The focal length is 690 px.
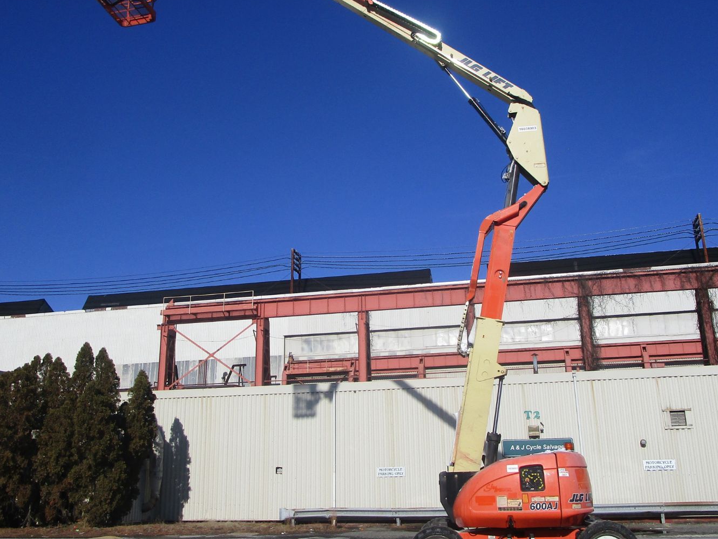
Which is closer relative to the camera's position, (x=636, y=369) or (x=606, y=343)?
(x=636, y=369)

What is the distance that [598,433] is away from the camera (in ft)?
69.0

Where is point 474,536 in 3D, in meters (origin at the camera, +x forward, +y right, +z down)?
(9.88, 1.64, 3.75)

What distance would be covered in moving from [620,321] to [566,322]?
293 cm

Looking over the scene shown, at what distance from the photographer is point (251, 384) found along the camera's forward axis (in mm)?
44262

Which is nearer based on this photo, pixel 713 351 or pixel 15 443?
pixel 15 443

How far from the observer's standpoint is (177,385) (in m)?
37.1

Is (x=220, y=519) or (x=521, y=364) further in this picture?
(x=521, y=364)

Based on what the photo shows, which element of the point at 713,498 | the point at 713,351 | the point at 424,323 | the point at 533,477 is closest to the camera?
the point at 533,477

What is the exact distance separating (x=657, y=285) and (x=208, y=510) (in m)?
22.4

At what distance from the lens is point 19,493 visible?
2208 cm

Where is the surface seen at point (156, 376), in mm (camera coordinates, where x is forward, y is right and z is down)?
(48244, -13942, 7323)

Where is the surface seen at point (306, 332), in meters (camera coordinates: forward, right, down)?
(45.01, -3.35, 4.05)

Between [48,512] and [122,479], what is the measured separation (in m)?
2.51

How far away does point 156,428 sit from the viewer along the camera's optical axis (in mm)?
24271

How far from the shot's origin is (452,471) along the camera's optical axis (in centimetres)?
1109

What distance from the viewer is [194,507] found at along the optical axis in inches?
933

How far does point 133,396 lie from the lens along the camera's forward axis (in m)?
23.3

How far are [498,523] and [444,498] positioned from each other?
120 centimetres

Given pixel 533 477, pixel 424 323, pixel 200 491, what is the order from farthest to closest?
pixel 424 323 > pixel 200 491 > pixel 533 477

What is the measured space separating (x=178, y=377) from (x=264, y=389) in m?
26.2

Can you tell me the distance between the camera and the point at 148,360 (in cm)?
4824

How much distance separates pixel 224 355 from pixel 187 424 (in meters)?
23.5
